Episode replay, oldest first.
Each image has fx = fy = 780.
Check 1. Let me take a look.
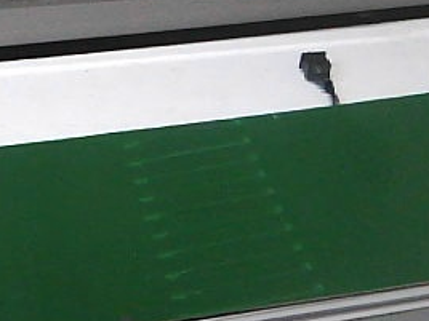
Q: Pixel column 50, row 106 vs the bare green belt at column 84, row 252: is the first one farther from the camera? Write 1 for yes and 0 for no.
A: 1
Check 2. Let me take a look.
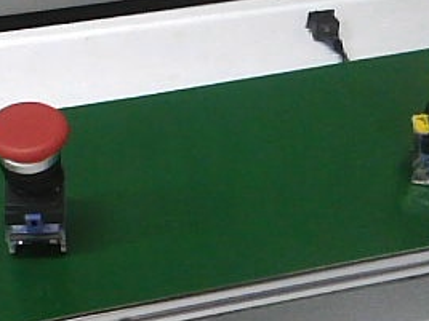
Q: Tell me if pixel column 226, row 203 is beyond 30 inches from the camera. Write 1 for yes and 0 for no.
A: 0
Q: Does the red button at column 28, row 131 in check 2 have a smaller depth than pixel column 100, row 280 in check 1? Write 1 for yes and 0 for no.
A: 1
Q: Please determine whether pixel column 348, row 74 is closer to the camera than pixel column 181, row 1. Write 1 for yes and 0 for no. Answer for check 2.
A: 1
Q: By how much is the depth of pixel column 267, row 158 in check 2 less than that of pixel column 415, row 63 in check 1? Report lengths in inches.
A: 9.7 inches
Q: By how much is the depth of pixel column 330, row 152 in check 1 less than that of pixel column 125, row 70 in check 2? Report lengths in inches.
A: 4.1 inches
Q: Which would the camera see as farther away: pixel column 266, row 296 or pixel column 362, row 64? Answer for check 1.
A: pixel column 362, row 64
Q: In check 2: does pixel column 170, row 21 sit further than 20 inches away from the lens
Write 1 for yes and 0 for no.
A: 1
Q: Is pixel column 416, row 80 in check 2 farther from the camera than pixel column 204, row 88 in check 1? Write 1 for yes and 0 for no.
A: 0
